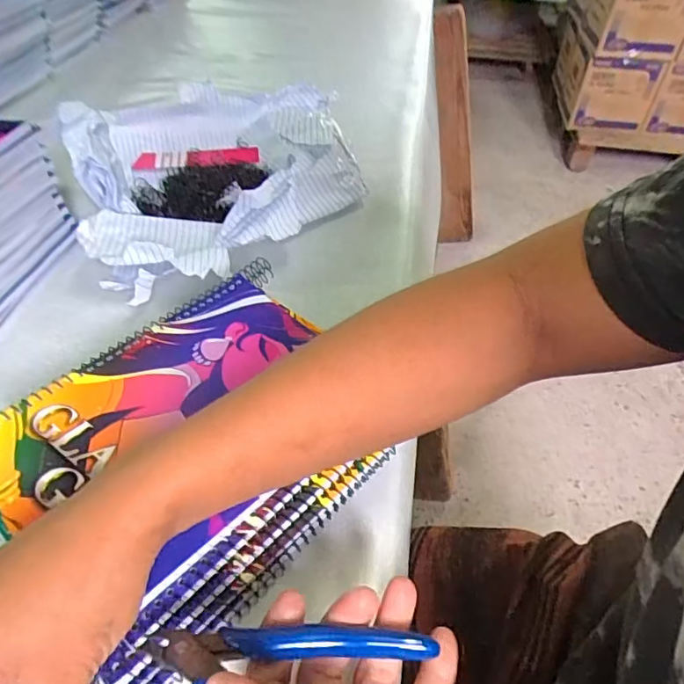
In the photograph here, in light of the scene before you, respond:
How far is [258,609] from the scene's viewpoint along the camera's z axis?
0.911 ft

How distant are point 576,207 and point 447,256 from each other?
0.707 metres

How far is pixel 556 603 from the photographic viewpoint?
1.195ft

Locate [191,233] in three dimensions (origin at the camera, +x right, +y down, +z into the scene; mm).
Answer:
(-140, -101, 487)

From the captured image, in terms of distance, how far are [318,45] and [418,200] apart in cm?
62.0

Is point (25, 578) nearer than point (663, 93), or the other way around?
point (25, 578)

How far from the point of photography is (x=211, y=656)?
20.8 centimetres

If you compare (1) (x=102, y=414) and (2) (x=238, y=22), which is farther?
(2) (x=238, y=22)

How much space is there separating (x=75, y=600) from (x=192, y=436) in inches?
2.83

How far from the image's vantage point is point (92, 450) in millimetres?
284

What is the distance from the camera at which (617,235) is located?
0.727 feet

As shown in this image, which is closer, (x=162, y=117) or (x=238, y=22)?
(x=162, y=117)

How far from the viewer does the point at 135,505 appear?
8.22 inches

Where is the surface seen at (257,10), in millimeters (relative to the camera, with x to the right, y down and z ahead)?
(-164, -638, 1008)

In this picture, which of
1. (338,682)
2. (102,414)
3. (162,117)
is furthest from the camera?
(162,117)

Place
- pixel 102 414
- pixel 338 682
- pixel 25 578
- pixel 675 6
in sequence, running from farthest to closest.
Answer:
pixel 675 6
pixel 102 414
pixel 338 682
pixel 25 578

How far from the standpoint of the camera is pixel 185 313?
1.172ft

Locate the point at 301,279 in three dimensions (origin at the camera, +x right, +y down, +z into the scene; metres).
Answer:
(-0.036, -0.057, 0.472)

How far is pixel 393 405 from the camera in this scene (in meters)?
0.243

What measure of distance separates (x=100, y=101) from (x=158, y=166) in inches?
15.68

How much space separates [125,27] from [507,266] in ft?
3.145

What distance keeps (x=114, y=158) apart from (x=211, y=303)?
0.885 feet

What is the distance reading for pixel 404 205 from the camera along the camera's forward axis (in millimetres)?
555
